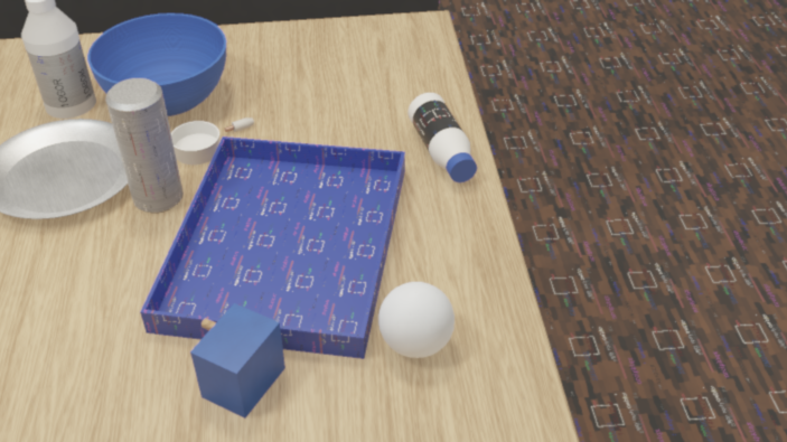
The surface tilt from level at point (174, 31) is 74 deg.
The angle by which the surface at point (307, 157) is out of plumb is 1 deg.
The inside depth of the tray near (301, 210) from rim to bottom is 2.5 cm.
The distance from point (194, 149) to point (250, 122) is 7.4 cm.
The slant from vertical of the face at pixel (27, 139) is 59 deg.
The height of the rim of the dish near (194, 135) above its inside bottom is 1.5 cm.
